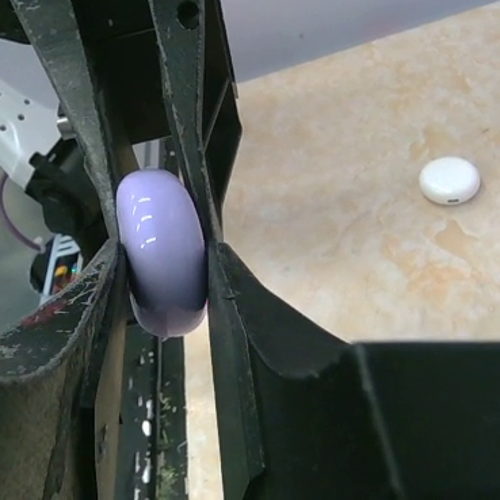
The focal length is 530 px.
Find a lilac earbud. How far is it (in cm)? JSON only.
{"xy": [159, 225], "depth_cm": 13.7}
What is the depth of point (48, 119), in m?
0.473
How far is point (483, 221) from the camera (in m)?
0.444
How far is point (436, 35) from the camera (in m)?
0.639
